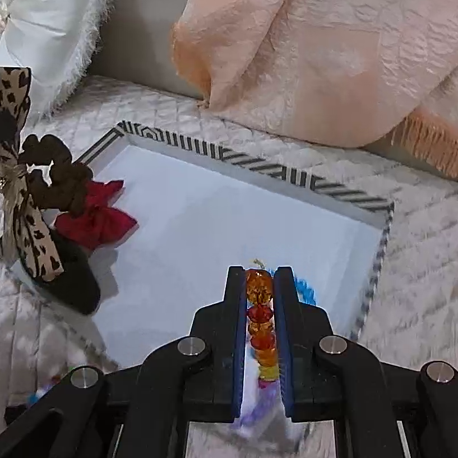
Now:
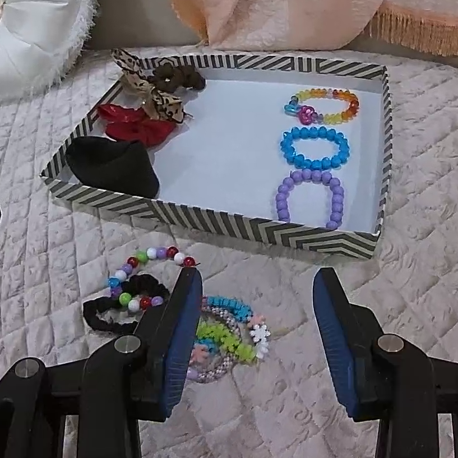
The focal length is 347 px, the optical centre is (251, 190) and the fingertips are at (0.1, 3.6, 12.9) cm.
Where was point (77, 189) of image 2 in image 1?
[22, 274]
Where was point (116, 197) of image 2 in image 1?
[53, 300]
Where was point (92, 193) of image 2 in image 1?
[34, 285]
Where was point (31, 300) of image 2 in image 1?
out of view
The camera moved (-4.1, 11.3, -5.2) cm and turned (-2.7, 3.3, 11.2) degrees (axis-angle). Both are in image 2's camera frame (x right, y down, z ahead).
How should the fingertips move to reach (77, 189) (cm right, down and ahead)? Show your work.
Match in image 1: (22, 274)
Lens distortion: too large to triangulate
Depth by eye ~ 30.1 cm
Right of the camera ~ -16.6 cm
Down from the camera ~ 0.0 cm
Offset = (right, down, depth) - fingertips = (-16.6, 0.0, 30.1) - (0.1, 3.6, 12.9) = (-16.7, -3.6, 17.2) cm
Would the fingertips close on that exact spot? no
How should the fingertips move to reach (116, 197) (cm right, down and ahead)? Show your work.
Match in image 1: (53, 300)
Lens distortion: too large to triangulate
Depth by eye ~ 28.3 cm
Right of the camera ~ -11.6 cm
Down from the camera ~ 0.6 cm
Offset = (right, down, depth) - fingertips = (-11.6, 0.6, 28.3) - (0.1, 3.6, 12.9) = (-11.7, -3.0, 15.4) cm
Would the fingertips close on that exact spot? no
